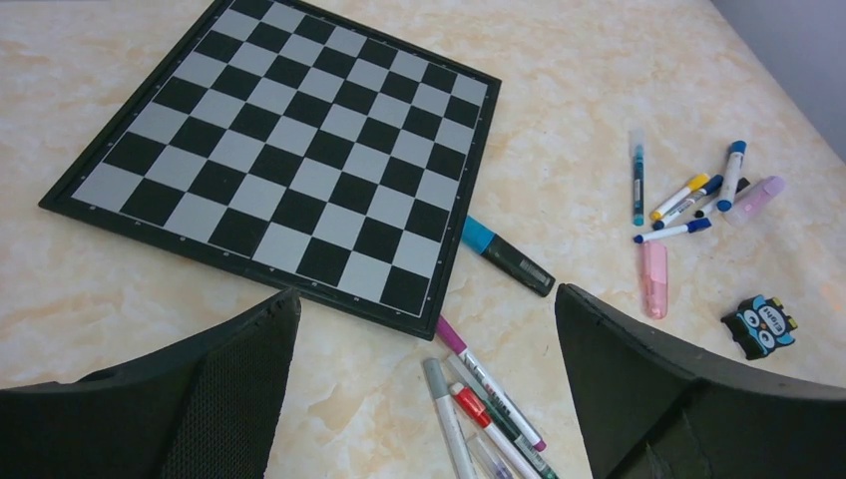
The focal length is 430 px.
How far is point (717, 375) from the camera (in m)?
0.072
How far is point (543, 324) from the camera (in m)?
0.400
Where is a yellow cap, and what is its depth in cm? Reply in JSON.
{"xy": [700, 179], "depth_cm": 52.0}
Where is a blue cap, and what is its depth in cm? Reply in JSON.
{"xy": [477, 237], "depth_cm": 40.5}
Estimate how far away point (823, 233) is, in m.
0.549
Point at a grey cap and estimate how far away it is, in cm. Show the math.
Pixel: (433, 371)
Edges: (429, 358), (441, 396)
Size in pixels = sqrt((441 - 429)**2 + (396 - 358)**2) = 40 px
Physical size ~ 3.1 cm
Distance from the camera = focal length * physical size / size in pixels = 430 * 3.1 / 40 = 33.3 cm
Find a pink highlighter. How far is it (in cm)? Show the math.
Pixel: (653, 249)
Edges: (654, 240), (657, 318)
Size in pixels = sqrt((657 - 654)**2 + (318 - 240)**2) = 78 px
Physical size ~ 8.4 cm
Distance from the camera = focal length * physical size / size in pixels = 430 * 8.4 / 78 = 46.3 cm
